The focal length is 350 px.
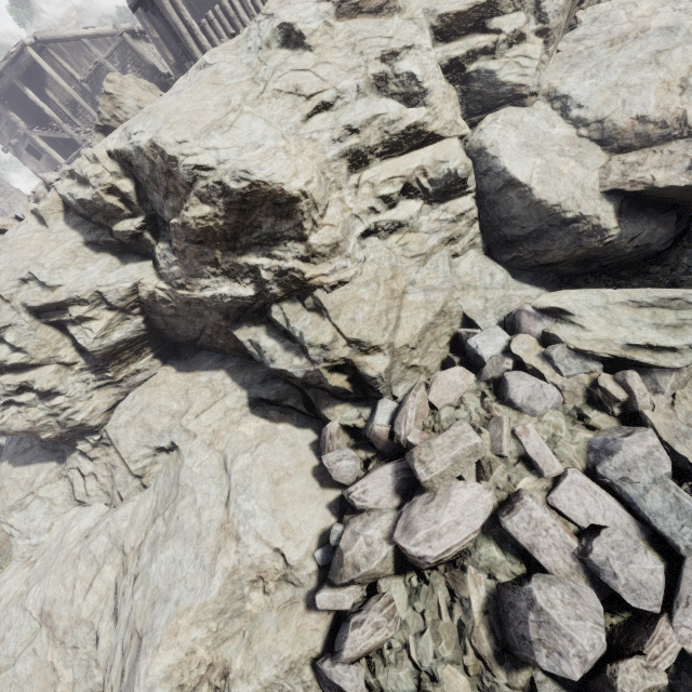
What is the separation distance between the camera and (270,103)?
19.3ft

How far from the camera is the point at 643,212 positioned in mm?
5668

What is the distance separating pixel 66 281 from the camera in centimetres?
680

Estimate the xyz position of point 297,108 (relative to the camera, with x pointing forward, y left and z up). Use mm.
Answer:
(5719, 795, 3923)

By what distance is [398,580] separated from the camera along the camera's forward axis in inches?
188

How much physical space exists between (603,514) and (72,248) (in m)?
9.85

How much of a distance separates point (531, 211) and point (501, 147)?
128 centimetres

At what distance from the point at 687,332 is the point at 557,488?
2.95 metres

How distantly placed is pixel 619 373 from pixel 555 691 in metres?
3.72

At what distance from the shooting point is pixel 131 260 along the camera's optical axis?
7012mm

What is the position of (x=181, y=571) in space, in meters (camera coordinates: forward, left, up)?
(5.62, 2.68, -3.67)

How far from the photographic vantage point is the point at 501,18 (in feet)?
21.0

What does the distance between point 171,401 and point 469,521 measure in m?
6.82

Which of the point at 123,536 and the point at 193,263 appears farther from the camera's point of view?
the point at 123,536

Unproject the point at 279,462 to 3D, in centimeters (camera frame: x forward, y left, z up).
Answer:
(662, 127, -223)

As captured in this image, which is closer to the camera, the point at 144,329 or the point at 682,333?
the point at 682,333

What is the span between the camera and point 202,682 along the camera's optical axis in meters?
4.89

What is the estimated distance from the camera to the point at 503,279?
21.1ft

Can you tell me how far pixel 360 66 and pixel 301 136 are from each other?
1.63 m

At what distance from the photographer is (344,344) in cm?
570

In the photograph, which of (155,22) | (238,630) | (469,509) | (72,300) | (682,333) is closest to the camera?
(469,509)

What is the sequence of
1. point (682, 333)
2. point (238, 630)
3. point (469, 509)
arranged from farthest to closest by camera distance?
point (238, 630), point (682, 333), point (469, 509)

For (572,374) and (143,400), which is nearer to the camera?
(572,374)
